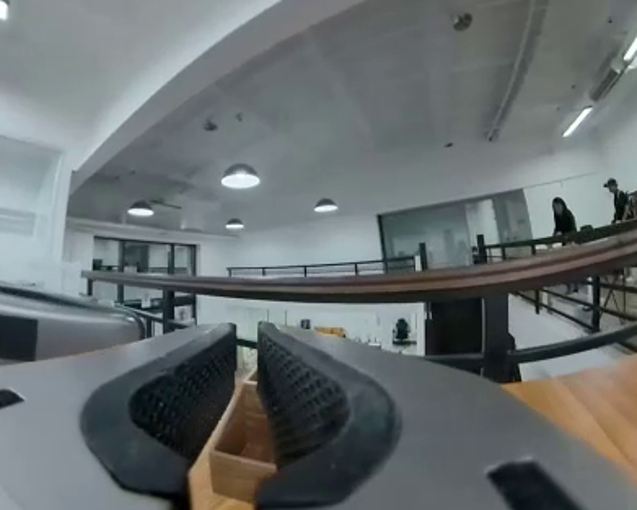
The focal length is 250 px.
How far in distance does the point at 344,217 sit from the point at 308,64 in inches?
199.91

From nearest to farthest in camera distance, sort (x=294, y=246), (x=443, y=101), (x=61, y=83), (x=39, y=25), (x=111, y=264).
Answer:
(x=39, y=25) → (x=61, y=83) → (x=443, y=101) → (x=111, y=264) → (x=294, y=246)

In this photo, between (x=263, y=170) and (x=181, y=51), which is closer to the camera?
(x=181, y=51)

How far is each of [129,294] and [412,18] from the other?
897.9cm

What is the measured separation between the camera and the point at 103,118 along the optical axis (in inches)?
69.69

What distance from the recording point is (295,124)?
441.3 cm

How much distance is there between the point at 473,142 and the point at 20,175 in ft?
30.84

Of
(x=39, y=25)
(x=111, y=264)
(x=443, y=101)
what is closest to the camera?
(x=39, y=25)

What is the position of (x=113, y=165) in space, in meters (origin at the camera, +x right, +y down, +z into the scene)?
(-4.928, -2.039, 4.363)

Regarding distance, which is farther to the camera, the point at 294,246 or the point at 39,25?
the point at 294,246

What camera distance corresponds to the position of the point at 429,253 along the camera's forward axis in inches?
285.12

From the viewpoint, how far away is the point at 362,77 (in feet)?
11.10

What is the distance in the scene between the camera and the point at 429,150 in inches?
247.87

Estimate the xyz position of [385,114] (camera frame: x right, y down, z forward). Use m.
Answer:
(1.473, -2.705, 4.570)

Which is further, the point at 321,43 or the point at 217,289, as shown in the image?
the point at 321,43

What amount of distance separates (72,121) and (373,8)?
417.4 centimetres

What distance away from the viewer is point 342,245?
7.76 m

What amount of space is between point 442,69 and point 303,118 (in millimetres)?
2577

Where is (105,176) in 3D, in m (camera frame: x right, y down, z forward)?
(-5.448, -1.844, 4.601)

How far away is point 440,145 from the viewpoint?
616.5cm

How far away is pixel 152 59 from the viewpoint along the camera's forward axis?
1.36 m

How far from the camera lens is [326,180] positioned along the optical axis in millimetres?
7365

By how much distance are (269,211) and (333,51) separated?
5865 millimetres
